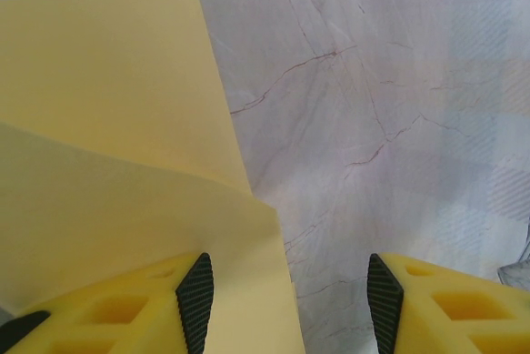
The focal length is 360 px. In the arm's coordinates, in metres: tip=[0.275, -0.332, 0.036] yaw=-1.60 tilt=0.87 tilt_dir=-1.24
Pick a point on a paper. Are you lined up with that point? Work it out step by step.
Paper: at (122, 169)
Going straight down, the gripper lands at: (238, 247)
Error right in the picture ~ -0.032 m
Error up in the picture ~ 0.031 m
Picture right, in the arm's axes = (cos(yaw), sin(yaw)) = (cos(-1.60), sin(-1.60)) = (-0.029, -1.000)
Picture up, in the arm's axes = (-sin(yaw), cos(yaw)) = (1.000, -0.029)
Move = error right * picture right + error up * picture up = -0.032 * (-0.029, -1.000) + 0.031 * (1.000, -0.029) = (0.032, 0.031) m
Goal = tip + move = (0.275, -0.332) + (0.032, 0.031) = (0.307, -0.301) m
Distance to move = sqrt(0.032**2 + 0.031**2) = 0.045 m
Lined up (within 0.02 m)? 0.045 >= 0.02, so no
